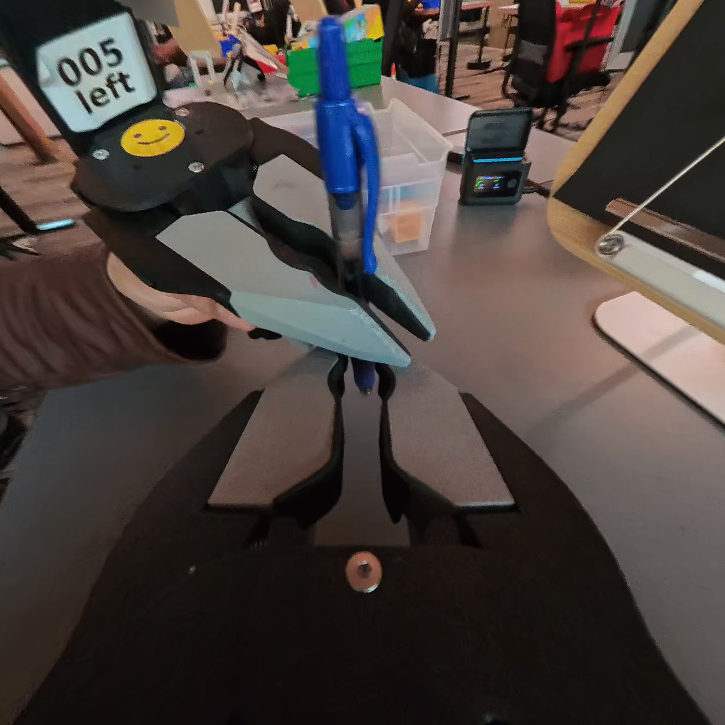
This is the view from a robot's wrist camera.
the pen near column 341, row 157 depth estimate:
3 inches.
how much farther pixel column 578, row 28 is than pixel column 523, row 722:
65 inches.
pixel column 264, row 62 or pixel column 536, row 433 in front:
Pixel column 536, row 433.
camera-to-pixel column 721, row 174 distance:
6 inches.
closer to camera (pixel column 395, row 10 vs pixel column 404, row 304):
Pixel column 404, row 304.
